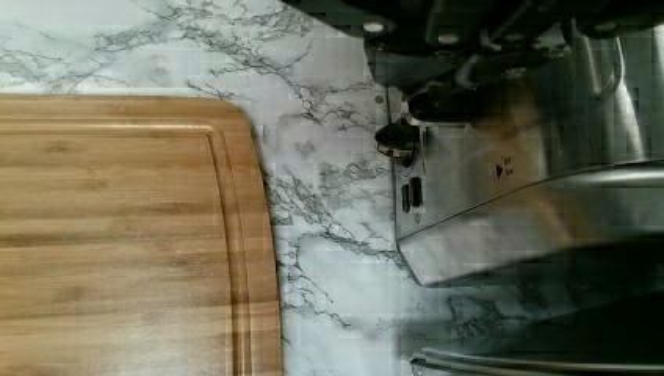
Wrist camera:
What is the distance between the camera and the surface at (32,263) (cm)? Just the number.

25.3

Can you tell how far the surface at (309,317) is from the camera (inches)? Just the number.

11.4

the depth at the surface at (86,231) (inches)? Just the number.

10.3

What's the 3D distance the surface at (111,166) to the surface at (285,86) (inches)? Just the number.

4.7

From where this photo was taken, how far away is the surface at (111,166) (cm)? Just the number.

27.3

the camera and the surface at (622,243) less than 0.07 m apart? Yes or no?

No

